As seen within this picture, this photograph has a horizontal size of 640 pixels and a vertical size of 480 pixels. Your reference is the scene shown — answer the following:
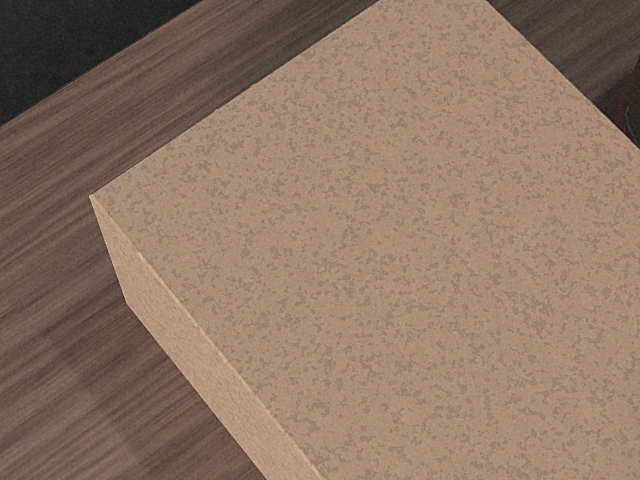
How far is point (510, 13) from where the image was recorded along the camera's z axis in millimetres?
491

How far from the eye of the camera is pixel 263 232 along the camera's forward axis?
35.8 centimetres

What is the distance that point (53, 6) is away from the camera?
2.210ft

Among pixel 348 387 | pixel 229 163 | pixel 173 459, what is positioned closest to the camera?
pixel 348 387

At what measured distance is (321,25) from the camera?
48.8 centimetres

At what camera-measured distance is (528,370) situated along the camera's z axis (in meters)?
0.34

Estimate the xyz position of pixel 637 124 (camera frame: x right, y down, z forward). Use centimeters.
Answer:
(11.0, -4.0, 43.9)

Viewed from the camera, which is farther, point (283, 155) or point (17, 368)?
point (17, 368)

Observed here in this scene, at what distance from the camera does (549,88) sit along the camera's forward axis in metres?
0.38

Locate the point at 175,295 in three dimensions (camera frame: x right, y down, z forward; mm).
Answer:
(-40, 15, 349)

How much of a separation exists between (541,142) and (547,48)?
12.4 centimetres

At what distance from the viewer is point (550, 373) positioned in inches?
13.42

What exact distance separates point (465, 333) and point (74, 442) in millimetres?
147

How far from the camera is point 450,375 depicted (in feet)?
1.12

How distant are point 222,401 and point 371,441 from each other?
7.2 cm

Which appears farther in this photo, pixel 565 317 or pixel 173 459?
pixel 173 459

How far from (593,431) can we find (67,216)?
20.9 cm

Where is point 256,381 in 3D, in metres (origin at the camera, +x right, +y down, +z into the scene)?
(-0.017, 0.038, 0.339)

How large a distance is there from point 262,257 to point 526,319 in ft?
0.24

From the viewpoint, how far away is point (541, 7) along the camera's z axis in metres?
0.49

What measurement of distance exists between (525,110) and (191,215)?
0.338 ft

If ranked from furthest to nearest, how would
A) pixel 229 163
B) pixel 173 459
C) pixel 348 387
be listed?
pixel 173 459 → pixel 229 163 → pixel 348 387
